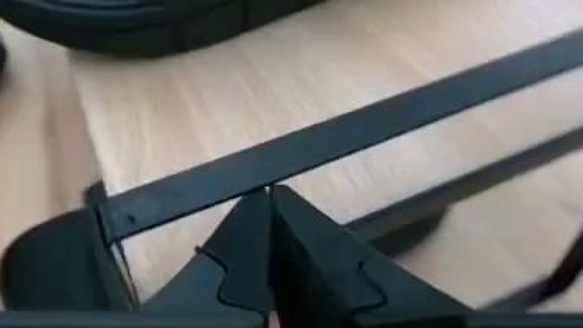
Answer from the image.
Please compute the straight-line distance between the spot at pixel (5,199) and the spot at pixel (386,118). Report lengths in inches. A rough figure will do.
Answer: approx 12 in
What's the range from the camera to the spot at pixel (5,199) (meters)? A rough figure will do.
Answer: Maybe 0.32 m.
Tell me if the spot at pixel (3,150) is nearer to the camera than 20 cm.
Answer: no
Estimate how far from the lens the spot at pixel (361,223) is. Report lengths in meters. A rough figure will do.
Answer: The spot at pixel (361,223) sits about 0.15 m away.
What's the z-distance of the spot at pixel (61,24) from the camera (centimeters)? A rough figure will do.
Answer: About 18 cm from the camera.
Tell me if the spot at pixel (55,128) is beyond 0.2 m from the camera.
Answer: yes
